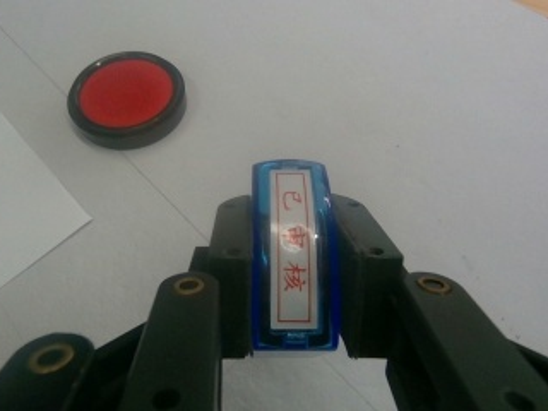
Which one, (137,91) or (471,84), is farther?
(471,84)

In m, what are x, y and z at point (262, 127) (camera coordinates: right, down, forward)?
(-0.007, -0.047, 0.223)

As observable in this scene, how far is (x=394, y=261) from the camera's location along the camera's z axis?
2.88 inches

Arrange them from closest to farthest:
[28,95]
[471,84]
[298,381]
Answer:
[298,381] < [28,95] < [471,84]

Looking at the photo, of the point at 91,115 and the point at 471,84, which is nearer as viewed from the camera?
the point at 91,115

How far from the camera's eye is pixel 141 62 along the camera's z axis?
228mm

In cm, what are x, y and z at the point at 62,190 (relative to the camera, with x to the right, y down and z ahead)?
(-11.5, -0.8, 19.5)

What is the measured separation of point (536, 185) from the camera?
0.213 metres

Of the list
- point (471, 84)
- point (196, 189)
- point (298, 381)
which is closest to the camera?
point (298, 381)

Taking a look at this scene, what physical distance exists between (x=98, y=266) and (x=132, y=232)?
2.3 cm

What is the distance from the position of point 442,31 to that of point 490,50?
0.035 m

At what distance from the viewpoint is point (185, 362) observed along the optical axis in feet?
0.171

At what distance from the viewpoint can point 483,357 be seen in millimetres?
55

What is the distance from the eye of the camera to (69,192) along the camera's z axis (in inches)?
7.67

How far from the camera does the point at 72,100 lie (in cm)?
21.0

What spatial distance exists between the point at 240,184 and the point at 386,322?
13.8 centimetres

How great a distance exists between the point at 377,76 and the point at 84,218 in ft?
0.653

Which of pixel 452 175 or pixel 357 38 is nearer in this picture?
pixel 452 175

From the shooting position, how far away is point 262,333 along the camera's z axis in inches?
3.09

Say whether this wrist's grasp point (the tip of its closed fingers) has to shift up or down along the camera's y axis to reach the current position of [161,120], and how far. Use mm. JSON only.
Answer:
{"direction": "up", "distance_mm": 56}

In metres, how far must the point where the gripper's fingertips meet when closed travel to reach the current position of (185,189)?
0.102

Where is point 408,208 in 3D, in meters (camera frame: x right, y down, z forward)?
(0.071, 0.001, 0.202)

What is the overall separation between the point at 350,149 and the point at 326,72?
0.207ft

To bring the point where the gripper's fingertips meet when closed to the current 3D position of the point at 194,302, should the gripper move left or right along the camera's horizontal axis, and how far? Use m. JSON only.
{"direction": "left", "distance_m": 0.017}

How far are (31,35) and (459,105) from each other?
295 mm

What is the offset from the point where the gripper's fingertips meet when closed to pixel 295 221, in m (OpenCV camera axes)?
(0.002, -0.005, -0.029)

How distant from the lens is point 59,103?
22.4 cm
